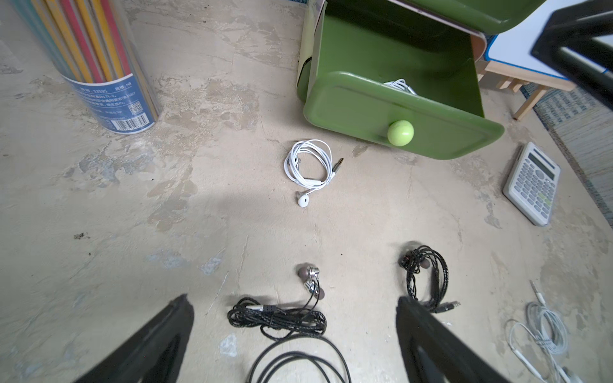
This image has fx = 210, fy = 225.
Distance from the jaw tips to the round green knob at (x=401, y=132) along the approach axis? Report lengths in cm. Around 14.3 cm.
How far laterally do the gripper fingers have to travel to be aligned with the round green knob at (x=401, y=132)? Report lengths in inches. Right 3.9 in.
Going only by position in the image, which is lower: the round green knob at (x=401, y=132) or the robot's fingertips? The robot's fingertips.
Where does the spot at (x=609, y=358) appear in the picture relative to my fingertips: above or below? Below.
